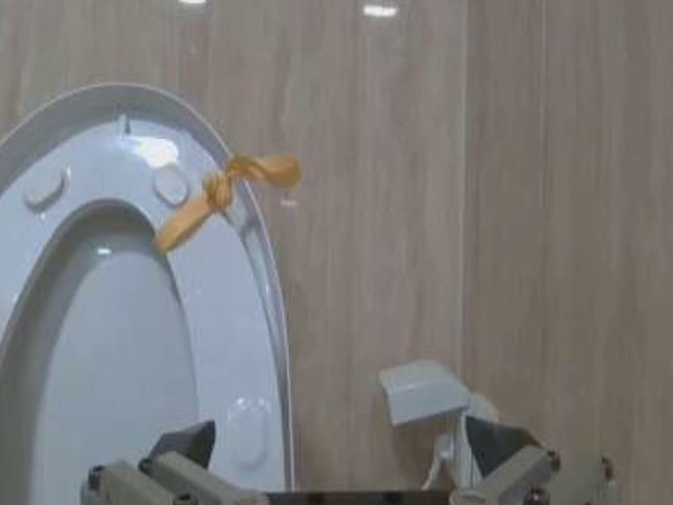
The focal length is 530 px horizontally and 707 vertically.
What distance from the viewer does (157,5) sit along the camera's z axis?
79.8 cm

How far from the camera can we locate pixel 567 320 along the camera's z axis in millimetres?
548

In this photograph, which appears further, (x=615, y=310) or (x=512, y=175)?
(x=512, y=175)

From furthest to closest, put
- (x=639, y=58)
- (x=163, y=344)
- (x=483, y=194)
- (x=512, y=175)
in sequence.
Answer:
(x=483, y=194) > (x=512, y=175) > (x=163, y=344) > (x=639, y=58)

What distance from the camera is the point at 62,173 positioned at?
0.525 meters

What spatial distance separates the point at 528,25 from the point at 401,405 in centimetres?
40.6

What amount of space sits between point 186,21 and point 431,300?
0.512m

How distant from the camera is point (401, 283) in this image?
84.7cm

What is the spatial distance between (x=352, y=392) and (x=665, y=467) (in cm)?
49.2

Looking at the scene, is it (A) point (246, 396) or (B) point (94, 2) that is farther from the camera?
(B) point (94, 2)

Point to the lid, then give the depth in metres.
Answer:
(100, 381), 0.529 metres

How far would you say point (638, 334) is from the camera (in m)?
0.438

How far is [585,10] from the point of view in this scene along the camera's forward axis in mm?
536

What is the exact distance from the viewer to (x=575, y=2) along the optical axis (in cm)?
55.6

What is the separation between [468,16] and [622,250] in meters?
0.488

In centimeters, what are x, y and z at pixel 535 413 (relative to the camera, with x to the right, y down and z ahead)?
(23.2, 14.3, 60.8)

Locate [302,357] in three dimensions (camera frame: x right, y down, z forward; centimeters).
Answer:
(-5.7, 12.7, 82.7)

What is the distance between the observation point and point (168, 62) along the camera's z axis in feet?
2.642
